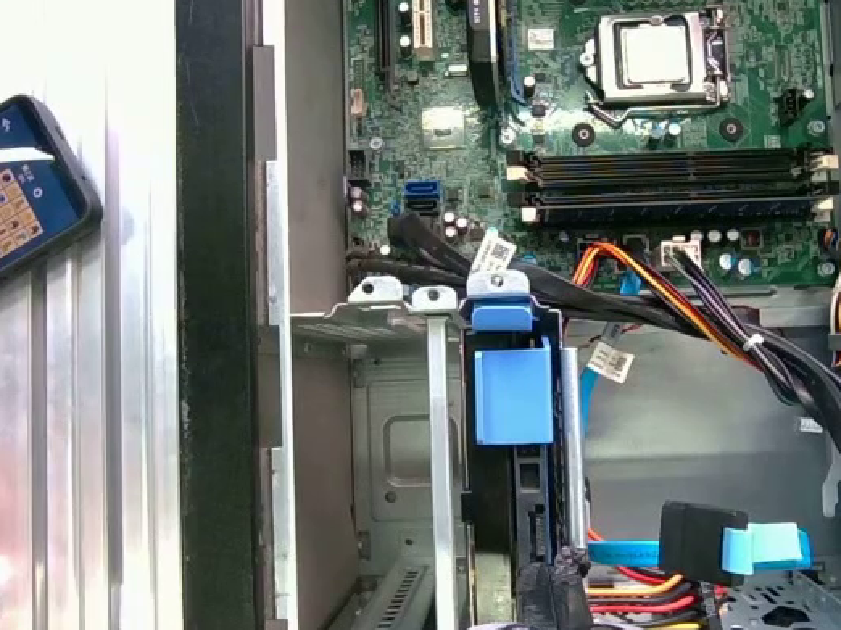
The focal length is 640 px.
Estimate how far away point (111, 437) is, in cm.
33.4
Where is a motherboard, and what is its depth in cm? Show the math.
Location: (566, 100)
Endpoints: (348, 116), (827, 116)
Size in the image = 827 - 348 = 479 px
Physical size ≈ 24.3 cm
Depth = focal length × physical size / size in the image = 640 × 24.3 / 479 = 32.5 cm
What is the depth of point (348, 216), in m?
0.32
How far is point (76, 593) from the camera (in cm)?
33.1
